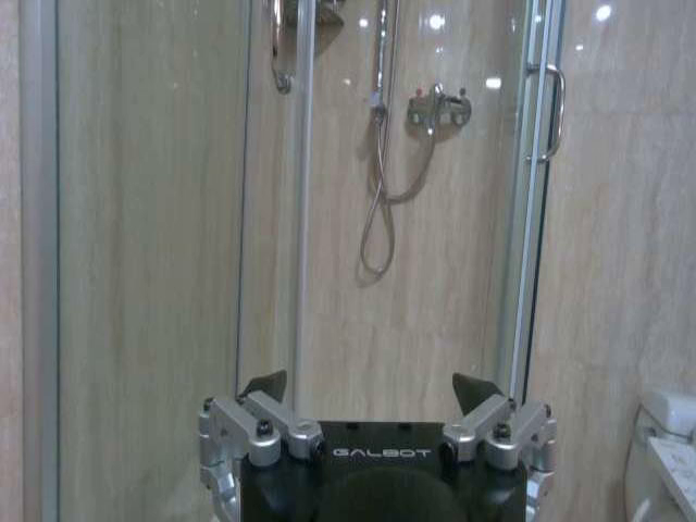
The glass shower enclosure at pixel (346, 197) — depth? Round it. 129cm
